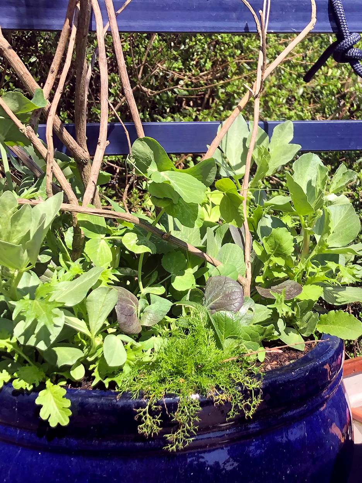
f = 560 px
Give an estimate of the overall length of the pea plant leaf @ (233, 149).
about 8.8 centimeters
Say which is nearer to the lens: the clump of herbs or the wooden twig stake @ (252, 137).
the clump of herbs
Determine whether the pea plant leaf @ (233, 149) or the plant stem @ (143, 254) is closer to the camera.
the plant stem
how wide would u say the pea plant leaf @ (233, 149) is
about 4.0 centimeters
